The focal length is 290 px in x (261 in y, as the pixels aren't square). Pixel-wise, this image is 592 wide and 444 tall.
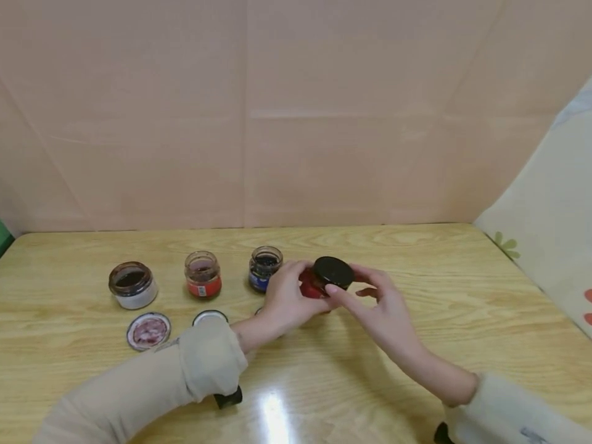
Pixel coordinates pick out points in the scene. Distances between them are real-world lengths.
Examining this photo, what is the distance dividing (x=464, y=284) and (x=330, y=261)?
308 millimetres

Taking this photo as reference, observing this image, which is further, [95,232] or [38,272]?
[95,232]

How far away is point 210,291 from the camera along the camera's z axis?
457 millimetres

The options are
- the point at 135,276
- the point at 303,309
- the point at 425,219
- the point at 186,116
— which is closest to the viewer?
the point at 303,309

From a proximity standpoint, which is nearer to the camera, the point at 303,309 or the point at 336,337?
the point at 303,309

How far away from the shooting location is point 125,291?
418 mm

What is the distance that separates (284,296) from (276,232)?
27.9 cm

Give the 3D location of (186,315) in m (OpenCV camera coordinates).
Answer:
(-0.173, 0.167, 0.445)

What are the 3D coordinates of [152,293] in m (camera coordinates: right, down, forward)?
(-0.239, 0.134, 0.456)

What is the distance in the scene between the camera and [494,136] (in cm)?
56.2

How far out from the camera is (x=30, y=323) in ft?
1.289

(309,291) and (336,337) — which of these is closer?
(309,291)

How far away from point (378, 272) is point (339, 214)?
0.258 metres

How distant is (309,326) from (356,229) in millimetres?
282

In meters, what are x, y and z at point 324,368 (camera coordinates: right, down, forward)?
(0.038, 0.231, 0.428)

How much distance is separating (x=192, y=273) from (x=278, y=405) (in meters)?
0.226

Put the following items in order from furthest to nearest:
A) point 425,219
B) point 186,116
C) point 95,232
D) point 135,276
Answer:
1. point 425,219
2. point 95,232
3. point 135,276
4. point 186,116

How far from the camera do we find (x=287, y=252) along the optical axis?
1.967 feet

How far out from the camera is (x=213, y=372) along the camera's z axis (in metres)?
0.290

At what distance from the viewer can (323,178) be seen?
0.562m

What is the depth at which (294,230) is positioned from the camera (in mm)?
645

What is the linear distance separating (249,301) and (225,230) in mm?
196

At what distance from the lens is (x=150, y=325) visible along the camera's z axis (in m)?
0.428
